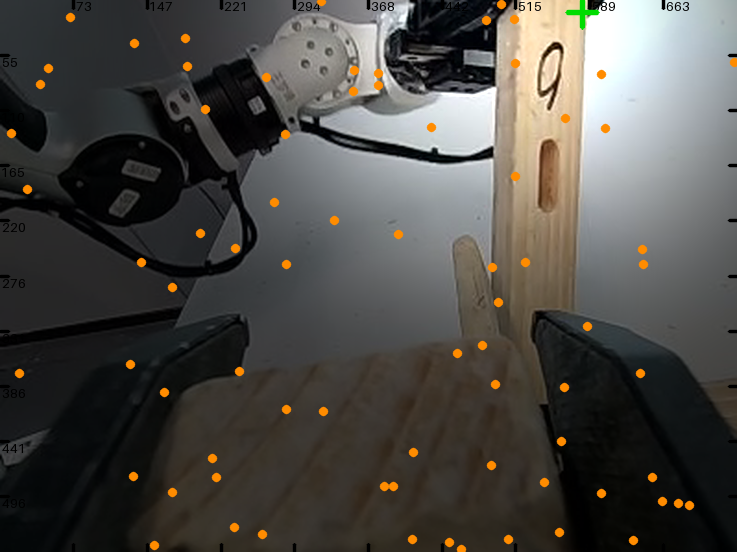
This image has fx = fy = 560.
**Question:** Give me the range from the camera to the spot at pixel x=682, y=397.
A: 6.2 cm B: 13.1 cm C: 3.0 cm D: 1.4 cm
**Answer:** A

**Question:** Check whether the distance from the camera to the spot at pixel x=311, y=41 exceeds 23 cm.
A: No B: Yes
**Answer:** B

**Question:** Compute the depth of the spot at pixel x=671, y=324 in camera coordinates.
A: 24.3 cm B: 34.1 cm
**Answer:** B

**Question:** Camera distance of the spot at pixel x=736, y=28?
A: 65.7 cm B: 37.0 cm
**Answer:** A

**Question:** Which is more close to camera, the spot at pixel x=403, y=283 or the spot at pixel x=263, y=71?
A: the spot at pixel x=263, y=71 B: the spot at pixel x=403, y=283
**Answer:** A

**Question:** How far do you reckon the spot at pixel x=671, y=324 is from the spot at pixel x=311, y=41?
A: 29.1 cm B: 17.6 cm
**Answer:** A

